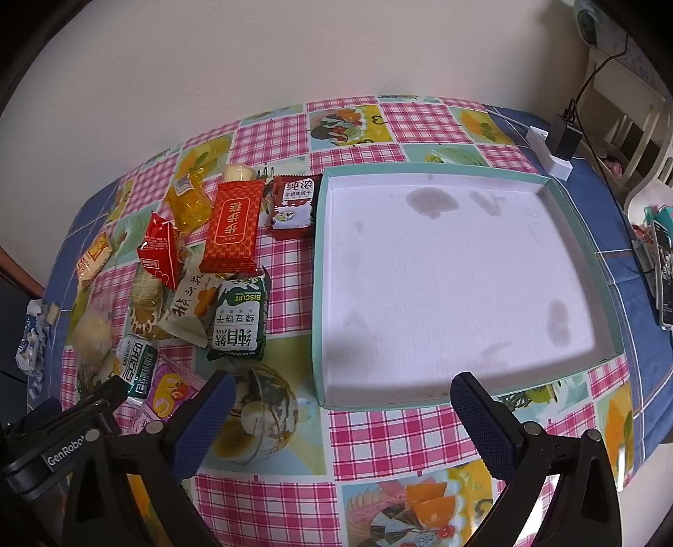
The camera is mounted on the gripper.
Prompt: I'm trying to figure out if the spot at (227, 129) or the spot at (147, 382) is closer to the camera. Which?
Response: the spot at (147, 382)

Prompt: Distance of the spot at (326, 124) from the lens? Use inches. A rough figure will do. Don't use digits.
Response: thirteen inches

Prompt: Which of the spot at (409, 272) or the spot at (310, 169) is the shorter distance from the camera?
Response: the spot at (409, 272)

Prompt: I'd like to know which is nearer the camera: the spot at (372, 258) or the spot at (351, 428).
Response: the spot at (351, 428)

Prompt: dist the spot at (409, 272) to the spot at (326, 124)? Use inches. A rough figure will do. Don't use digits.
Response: eleven inches

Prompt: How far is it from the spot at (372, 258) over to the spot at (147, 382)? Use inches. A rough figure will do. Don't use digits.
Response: ten inches

